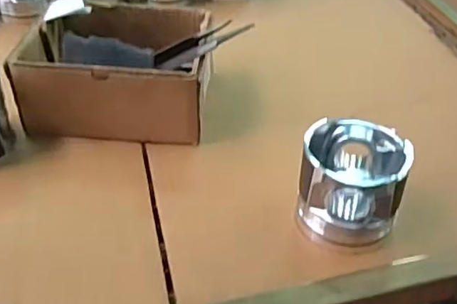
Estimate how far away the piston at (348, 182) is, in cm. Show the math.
Endpoints: (355, 118), (355, 246)
Physical span ≈ 12.1 cm
Apparent span = 246 − 118 = 128 px
Focal length ≈ 540 px
Distance = focal length × physical span ÷ apparent span = 540 × 12.1 ÷ 128 = 51.0 cm
